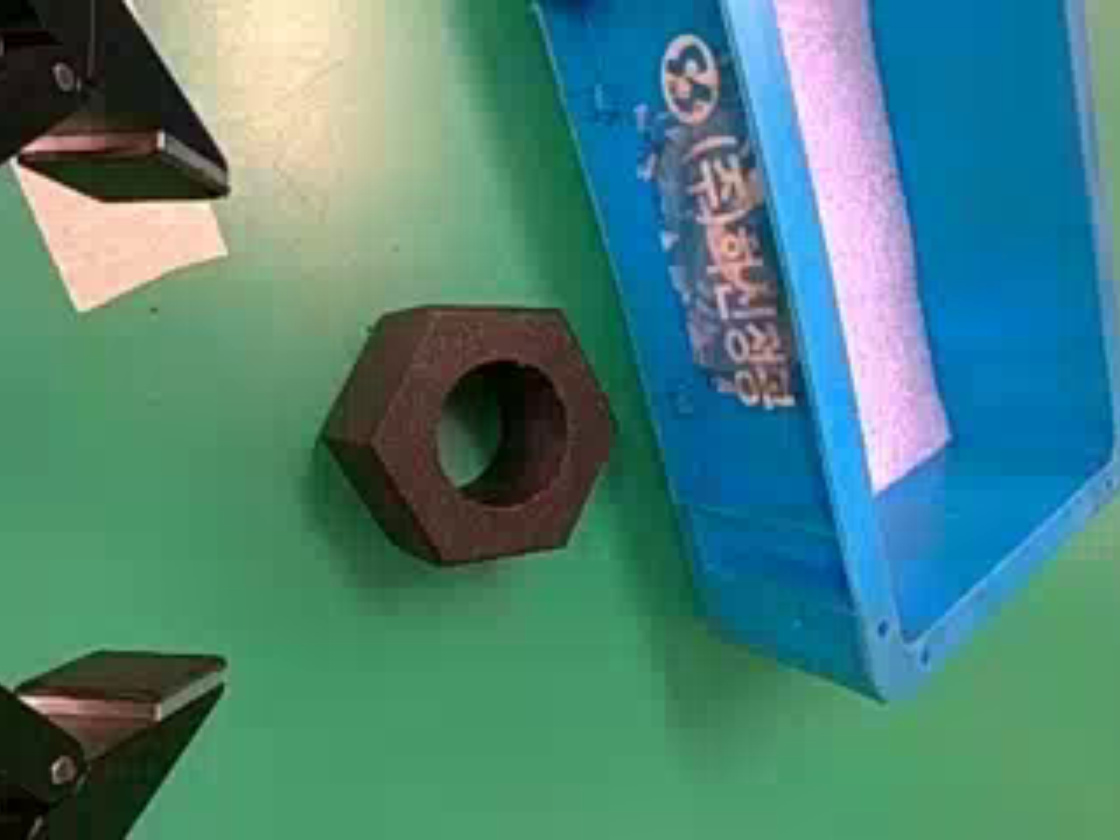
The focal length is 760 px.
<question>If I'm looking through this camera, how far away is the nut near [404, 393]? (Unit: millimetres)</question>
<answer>Close to 238 millimetres.</answer>
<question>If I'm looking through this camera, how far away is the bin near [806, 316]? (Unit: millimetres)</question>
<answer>Close to 256 millimetres.</answer>
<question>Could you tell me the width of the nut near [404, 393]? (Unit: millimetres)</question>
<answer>It's about 100 millimetres across.</answer>
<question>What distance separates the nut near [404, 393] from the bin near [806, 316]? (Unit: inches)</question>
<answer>Best guess: 5.4 inches.</answer>
